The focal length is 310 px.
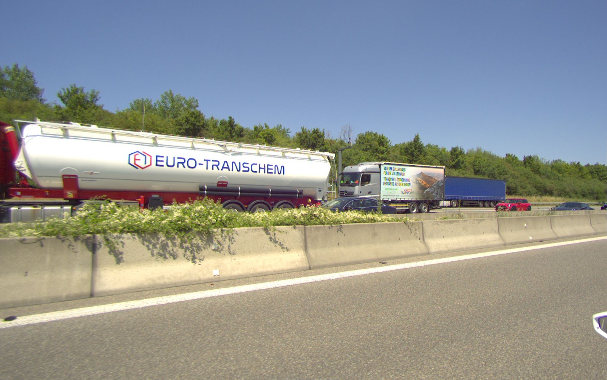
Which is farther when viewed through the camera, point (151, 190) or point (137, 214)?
point (151, 190)

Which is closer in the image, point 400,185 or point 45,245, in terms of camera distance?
point 45,245

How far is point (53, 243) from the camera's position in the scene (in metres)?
4.21

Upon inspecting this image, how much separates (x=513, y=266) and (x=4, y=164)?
14.9 metres

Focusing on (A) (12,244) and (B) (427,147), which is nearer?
(A) (12,244)

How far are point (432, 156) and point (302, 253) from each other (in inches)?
2335

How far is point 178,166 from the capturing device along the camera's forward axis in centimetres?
1284

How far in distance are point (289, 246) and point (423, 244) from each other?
12.3ft

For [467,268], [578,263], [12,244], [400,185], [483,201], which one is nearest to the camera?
[12,244]

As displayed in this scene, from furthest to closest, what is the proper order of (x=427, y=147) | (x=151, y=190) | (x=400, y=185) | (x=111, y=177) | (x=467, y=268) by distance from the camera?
(x=427, y=147)
(x=400, y=185)
(x=151, y=190)
(x=111, y=177)
(x=467, y=268)

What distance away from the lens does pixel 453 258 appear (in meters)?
7.14

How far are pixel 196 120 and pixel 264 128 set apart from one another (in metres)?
11.2

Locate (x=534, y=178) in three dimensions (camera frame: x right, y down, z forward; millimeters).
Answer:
(52698, -3016, 71751)

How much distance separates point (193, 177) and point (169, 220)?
8.56 metres

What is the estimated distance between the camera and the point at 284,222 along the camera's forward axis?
620 cm

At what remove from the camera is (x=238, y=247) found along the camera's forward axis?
5584mm

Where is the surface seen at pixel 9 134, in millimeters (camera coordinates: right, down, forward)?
(-9795, -1833, 10285)

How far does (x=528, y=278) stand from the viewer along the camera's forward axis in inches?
217

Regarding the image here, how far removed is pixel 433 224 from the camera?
828cm

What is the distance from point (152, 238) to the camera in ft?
15.9

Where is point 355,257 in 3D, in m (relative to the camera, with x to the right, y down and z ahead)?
(1.06, 1.34, 6.68)

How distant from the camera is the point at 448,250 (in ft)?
25.9

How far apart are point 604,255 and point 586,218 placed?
7.13 m
